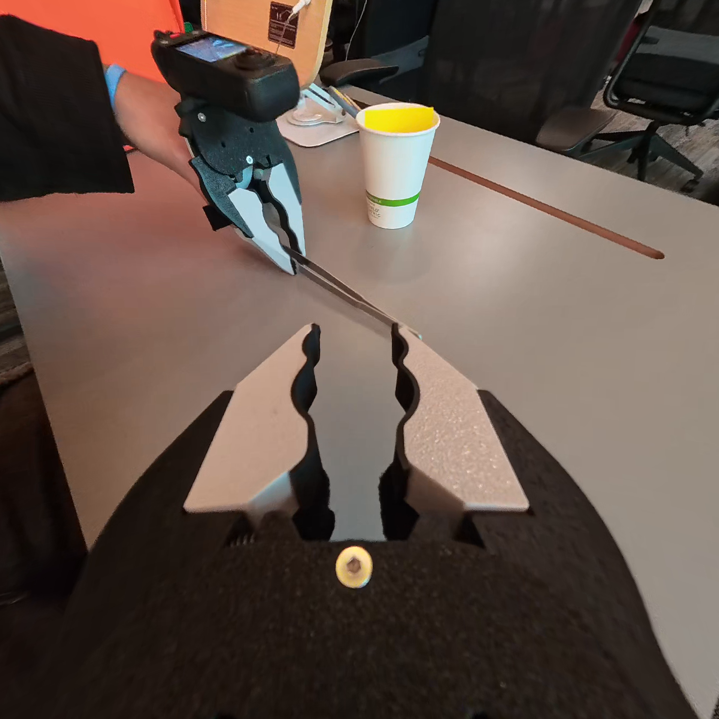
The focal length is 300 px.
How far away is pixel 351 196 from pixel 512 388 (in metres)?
0.356

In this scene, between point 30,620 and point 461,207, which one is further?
point 461,207

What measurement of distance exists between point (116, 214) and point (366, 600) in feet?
1.882

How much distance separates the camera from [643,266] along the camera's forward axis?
0.342m

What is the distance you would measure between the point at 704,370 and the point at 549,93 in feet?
2.619

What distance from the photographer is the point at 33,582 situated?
22.9 cm

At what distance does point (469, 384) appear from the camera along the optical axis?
0.096 metres

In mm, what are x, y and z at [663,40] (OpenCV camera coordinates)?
(1373, -1441, 1362)

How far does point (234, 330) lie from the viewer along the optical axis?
30.2 centimetres

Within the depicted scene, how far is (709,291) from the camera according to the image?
317 mm

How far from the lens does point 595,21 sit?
0.624 m

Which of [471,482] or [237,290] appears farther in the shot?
[237,290]

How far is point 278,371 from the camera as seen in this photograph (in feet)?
0.333

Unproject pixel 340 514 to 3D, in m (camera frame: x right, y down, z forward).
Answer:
(-0.013, 0.106, 0.206)

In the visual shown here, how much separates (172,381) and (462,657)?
294 mm

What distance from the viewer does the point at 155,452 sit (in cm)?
23.4

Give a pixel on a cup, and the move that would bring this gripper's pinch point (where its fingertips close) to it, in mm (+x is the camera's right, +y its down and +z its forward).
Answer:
[395, 167], offset (40, -193, 176)

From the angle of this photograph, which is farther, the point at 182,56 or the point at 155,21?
the point at 155,21
